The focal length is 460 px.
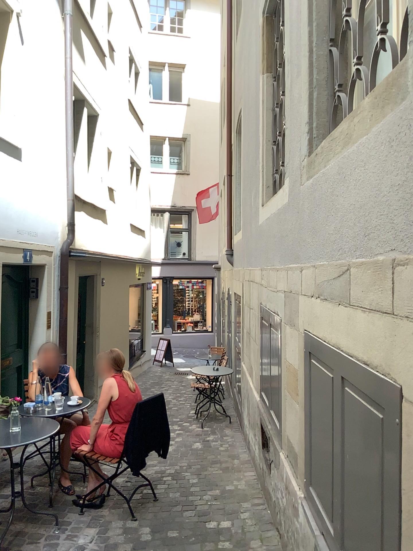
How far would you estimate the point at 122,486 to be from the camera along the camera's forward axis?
391cm

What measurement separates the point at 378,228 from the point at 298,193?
1204 millimetres

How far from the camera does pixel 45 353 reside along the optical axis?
13.8 ft

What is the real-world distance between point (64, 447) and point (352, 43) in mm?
4053

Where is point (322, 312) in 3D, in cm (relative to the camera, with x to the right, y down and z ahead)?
(51, 17, 204)

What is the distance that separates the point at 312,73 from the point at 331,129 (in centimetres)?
40

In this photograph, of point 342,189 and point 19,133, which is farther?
point 19,133

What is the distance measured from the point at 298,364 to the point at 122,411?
67.5 inches

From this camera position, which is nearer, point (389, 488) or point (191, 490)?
point (389, 488)

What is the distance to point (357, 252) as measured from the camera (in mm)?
1607

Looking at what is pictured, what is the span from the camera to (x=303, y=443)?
2346 mm

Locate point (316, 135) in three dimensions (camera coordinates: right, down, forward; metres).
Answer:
(0.56, -0.71, 2.38)

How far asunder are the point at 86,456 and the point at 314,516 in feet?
7.28

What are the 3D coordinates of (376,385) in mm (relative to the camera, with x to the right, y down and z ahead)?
(508, 335, 1383)

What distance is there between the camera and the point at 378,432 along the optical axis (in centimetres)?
137

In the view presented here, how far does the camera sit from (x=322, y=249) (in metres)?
2.08

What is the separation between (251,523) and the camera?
325 cm

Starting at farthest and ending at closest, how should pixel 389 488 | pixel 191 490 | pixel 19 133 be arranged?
pixel 19 133
pixel 191 490
pixel 389 488

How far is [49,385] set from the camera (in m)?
4.20

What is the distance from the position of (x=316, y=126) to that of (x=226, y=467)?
129 inches

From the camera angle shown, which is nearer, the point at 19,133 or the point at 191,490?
the point at 191,490

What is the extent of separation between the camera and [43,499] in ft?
12.2

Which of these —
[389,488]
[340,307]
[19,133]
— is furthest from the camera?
[19,133]
